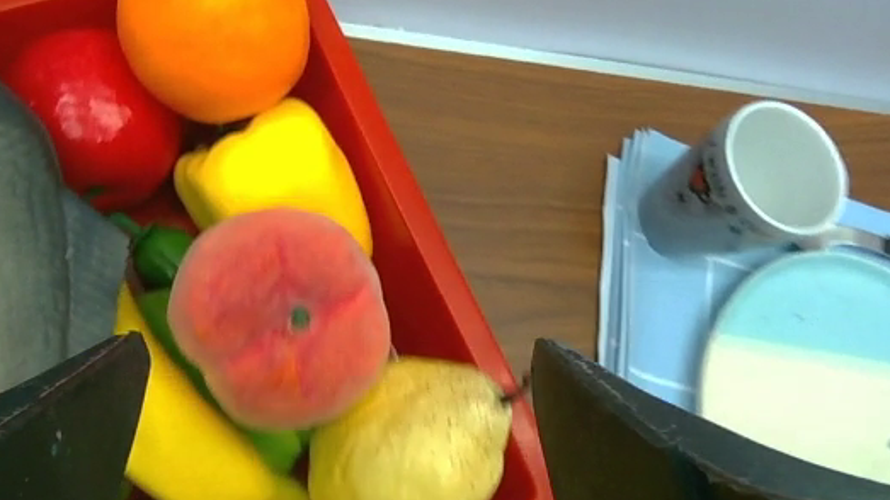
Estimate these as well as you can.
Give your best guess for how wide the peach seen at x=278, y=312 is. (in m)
~0.068 m
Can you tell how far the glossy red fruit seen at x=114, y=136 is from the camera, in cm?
~26.8 cm
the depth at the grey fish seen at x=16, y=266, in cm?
~22.4 cm
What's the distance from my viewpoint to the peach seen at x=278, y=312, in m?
~0.217 m
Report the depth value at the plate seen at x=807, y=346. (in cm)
~38.8 cm
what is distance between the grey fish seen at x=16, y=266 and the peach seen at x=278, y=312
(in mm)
~92 mm
